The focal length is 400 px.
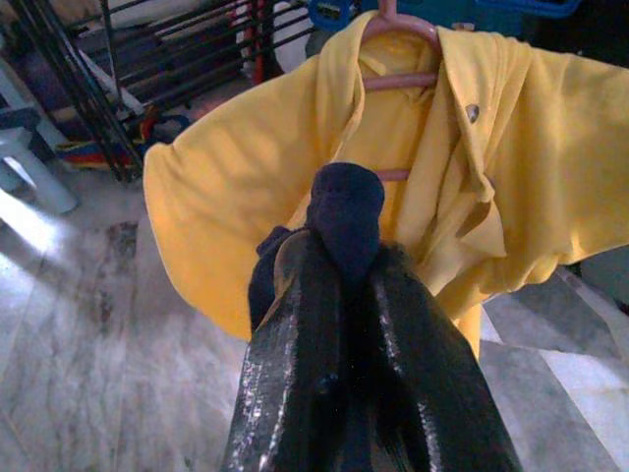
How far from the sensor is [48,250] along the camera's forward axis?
114.5 centimetres

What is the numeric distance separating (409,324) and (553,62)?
0.776 feet

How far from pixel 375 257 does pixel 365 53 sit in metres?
0.196

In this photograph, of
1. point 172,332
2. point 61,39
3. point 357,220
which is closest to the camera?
point 357,220

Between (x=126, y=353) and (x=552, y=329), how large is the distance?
960 mm

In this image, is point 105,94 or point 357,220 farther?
point 105,94

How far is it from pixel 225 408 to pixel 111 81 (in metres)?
0.677

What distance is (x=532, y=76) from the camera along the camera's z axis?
0.758ft

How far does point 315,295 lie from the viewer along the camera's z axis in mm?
68

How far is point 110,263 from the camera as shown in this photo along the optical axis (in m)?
1.085

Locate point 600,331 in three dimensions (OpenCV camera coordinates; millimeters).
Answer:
(616, 215, 871)

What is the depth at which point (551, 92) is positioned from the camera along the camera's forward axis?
23.1 centimetres

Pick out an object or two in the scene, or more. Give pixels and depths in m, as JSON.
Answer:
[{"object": "navy cloth", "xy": [344, 210], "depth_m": 0.083}]

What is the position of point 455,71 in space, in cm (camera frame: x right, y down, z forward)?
(7.5, -9.0, 21.8)

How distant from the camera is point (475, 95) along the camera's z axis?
0.225m

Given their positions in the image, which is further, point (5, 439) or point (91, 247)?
point (91, 247)

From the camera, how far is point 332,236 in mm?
81

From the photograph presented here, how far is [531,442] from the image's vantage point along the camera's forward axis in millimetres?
742
